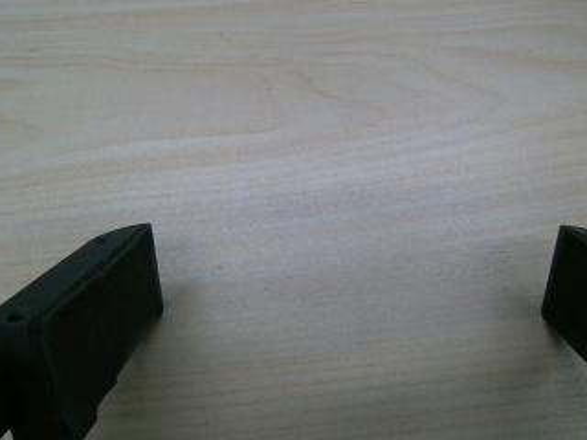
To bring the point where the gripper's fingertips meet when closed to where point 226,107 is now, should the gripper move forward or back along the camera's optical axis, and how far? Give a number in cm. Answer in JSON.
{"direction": "forward", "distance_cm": 1.9}

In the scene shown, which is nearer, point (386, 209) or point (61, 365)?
point (61, 365)

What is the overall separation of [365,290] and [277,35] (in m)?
0.10

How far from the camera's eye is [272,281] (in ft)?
0.35

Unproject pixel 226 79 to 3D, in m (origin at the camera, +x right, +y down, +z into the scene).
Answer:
(-0.023, -0.048, 0.138)

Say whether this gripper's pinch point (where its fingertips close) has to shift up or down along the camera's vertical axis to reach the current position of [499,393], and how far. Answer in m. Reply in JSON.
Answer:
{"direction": "down", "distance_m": 0.034}

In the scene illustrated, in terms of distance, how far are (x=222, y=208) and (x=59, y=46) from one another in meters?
0.09

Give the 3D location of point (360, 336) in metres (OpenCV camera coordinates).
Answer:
(0.017, 0.029, 0.099)

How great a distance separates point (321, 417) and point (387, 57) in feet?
0.38

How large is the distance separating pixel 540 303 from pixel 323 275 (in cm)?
5.7

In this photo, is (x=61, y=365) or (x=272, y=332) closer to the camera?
(x=61, y=365)

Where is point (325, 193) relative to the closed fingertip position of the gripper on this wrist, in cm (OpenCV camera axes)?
(-0.7, -1.5, 0.3)

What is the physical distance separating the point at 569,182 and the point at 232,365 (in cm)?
10.9

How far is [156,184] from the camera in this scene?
120 millimetres

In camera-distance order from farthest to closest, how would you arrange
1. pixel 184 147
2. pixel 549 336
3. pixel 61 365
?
pixel 184 147 > pixel 549 336 > pixel 61 365

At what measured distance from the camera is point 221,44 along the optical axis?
0.475ft

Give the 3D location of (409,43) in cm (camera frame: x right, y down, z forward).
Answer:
(4.2, -6.4, 14.2)

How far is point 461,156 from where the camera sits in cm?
12.0

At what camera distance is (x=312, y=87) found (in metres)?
0.13

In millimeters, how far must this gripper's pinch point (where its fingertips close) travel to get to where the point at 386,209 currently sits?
15

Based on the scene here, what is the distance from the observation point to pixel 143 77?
0.14 meters

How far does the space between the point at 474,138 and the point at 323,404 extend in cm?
9.0

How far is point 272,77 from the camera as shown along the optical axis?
137 mm

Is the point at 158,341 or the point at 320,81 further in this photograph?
the point at 320,81

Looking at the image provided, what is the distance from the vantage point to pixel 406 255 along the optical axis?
0.11m

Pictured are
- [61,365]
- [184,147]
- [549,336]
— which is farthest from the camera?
[184,147]

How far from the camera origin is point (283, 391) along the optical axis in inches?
3.73
